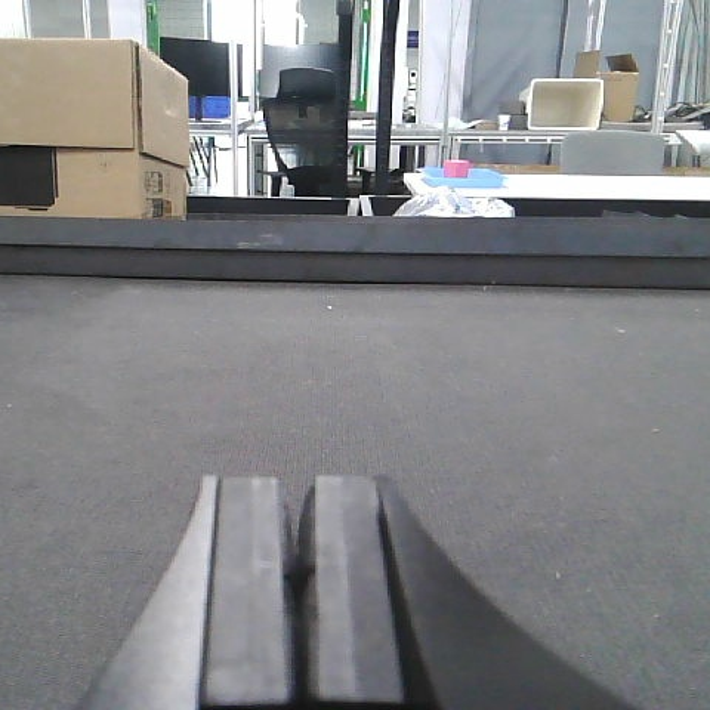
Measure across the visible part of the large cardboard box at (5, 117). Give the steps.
Physical size ≈ 20.7 cm
Edges: (5, 40), (5, 213)
Size in pixels = 213 − 40 = 173 px
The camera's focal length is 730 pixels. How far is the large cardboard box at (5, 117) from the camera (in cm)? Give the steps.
Depth = focal length × physical size / size in pixels = 730 × 20.7 / 173 = 87.3 cm
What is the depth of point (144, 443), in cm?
50.4
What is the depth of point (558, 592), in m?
0.355
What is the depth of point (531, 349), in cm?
68.1
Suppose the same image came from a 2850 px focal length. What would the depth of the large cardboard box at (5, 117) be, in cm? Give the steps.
Depth = focal length × physical size / size in pixels = 2850 × 20.7 / 173 = 341.0 cm
